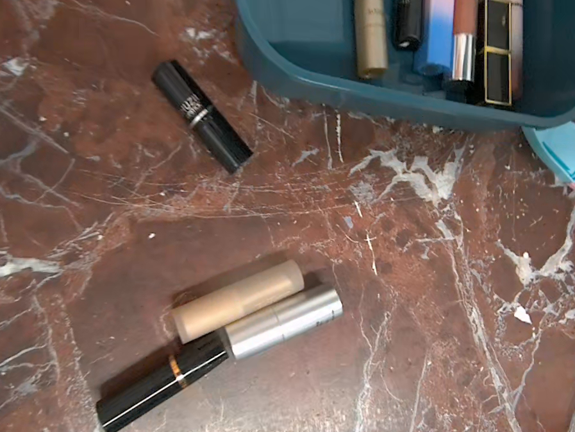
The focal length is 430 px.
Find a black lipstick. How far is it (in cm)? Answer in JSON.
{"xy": [172, 78], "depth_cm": 26.3}
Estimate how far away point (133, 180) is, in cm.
27.1
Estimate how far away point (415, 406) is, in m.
0.307
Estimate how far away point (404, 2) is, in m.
0.304
